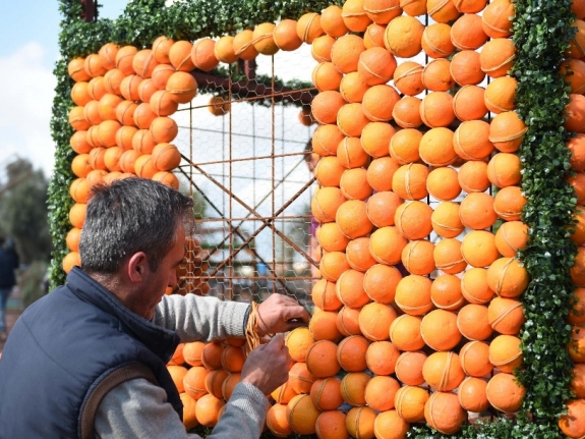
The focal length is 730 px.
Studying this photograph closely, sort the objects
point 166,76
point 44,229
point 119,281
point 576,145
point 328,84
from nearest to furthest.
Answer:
point 119,281
point 576,145
point 328,84
point 166,76
point 44,229

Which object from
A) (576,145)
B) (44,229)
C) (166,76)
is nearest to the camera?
(576,145)

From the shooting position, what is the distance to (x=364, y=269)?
13.5 feet

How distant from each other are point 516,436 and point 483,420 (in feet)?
0.71

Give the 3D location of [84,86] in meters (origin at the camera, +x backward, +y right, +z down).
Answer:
(-5.81, -1.64, -1.06)

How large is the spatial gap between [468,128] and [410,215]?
0.54 metres

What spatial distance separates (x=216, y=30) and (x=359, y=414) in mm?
2786

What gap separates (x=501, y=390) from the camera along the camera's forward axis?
3559 millimetres

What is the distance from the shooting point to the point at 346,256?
13.7 ft

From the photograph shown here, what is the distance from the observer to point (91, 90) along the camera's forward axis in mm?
5733

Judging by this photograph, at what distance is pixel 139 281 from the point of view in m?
2.15

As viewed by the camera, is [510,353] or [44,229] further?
[44,229]

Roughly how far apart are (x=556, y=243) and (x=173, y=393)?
6.88 feet

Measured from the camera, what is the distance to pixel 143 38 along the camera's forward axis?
5446 millimetres

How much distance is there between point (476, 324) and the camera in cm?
363

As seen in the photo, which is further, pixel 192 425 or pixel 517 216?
pixel 192 425

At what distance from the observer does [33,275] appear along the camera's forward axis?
89.9 feet

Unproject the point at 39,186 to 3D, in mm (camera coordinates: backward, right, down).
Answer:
(-39733, -13694, -1761)

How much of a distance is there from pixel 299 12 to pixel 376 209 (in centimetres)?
148

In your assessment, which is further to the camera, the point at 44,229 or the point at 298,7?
the point at 44,229

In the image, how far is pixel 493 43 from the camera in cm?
366

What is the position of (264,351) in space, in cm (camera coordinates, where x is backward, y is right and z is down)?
(-261, -10, 47)

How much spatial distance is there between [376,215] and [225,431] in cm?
207
